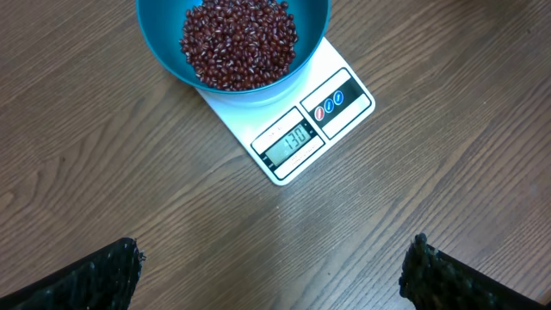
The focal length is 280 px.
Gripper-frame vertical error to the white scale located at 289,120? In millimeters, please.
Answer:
Down: 30 mm
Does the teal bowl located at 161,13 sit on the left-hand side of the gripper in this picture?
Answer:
Yes
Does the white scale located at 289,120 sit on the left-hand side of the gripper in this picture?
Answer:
No
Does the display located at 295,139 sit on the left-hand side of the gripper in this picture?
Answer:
No
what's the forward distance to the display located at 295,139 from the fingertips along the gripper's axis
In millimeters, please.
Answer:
~222 mm
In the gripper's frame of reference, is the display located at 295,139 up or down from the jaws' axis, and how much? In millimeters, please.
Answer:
Down: 50 mm
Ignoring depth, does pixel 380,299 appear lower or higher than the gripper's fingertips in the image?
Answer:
Lower
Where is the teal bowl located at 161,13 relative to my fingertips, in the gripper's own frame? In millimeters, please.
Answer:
Left: 108 mm; up: 78 mm; forward: 222 mm
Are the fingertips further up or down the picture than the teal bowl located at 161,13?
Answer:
Down
